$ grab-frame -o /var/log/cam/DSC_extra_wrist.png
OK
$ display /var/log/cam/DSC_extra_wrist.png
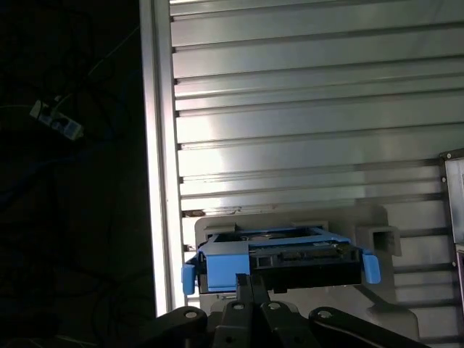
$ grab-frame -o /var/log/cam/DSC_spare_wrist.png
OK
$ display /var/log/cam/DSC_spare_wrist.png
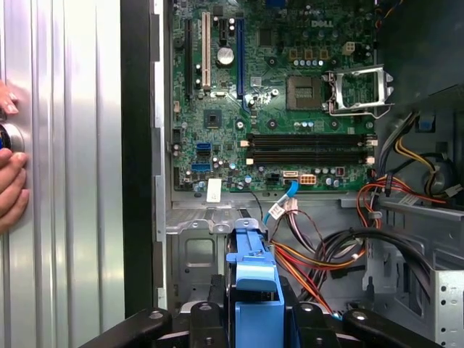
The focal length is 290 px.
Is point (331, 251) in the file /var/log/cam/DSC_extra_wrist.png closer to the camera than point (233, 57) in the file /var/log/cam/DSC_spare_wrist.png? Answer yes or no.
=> yes
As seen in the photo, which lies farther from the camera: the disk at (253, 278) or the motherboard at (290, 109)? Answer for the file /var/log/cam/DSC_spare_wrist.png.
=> the motherboard
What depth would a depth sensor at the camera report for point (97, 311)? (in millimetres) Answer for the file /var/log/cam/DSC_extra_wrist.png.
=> 1151 mm
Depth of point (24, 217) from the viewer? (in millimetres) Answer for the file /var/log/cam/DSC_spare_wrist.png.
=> 354 mm
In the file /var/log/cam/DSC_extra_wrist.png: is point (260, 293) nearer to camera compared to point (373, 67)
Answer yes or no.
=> yes
